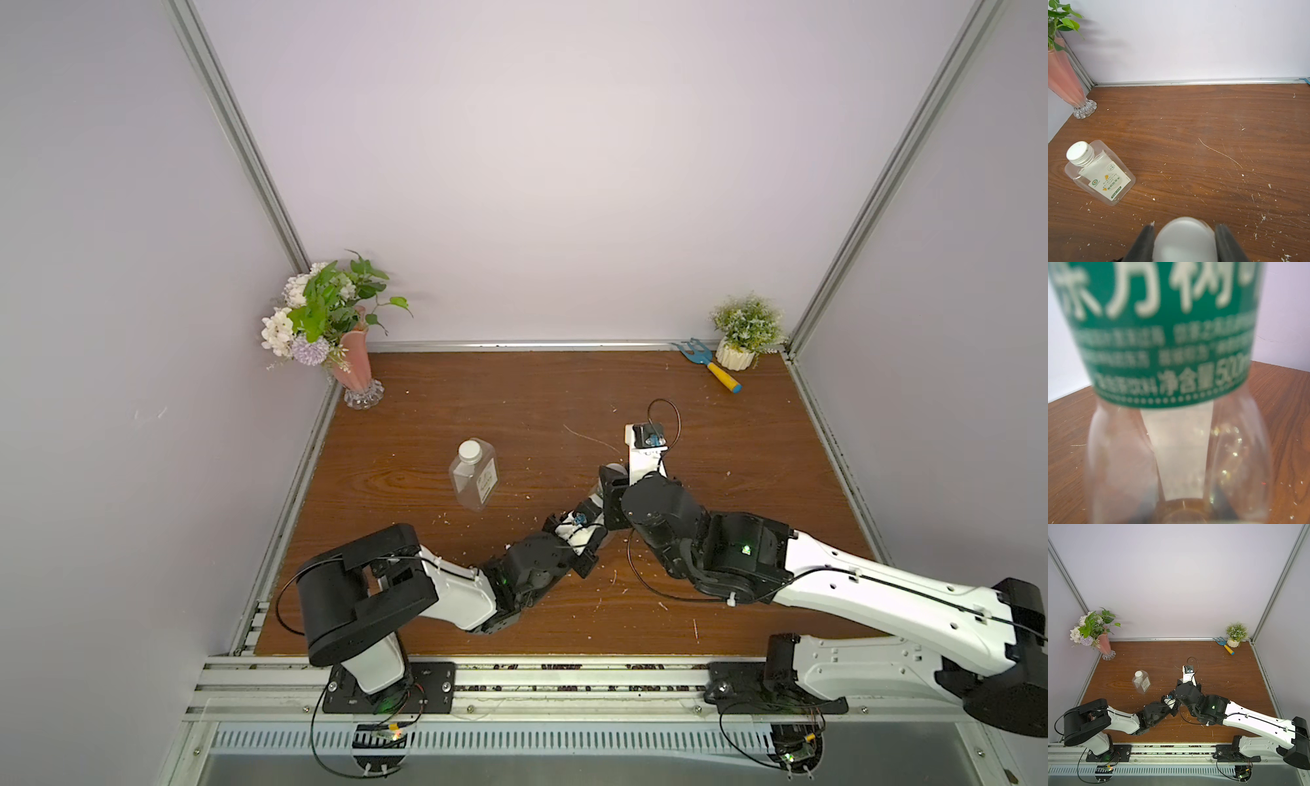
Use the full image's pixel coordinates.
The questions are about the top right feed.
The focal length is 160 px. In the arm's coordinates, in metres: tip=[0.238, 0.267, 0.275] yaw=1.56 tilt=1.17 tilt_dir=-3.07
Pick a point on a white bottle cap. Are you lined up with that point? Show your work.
White bottle cap: pixel (1184, 246)
Where the gripper would land, going straight down: (1179, 234)
Offset right in the picture ≈ 0.005 m
Offset up in the picture ≈ -0.008 m
Picture right, in the arm's axes = (cos(yaw), sin(yaw)) = (cos(1.56), sin(1.56)) = (0.011, 1.000)
Picture up, in the arm's axes = (-sin(yaw), cos(yaw)) = (-1.000, 0.011)
Move = offset right × picture right + offset up × picture up = 0.005 × (0.011, 1.000) + (-0.008) × (-1.000, 0.011) = (0.008, 0.005) m
Goal = tip + move = (0.238, 0.267) + (0.008, 0.005) = (0.246, 0.272) m
Length of the move = √(0.008² + 0.005²) = 0.009 m
Lined up (within 0.02 m)? 0.009 < 0.02, so yes
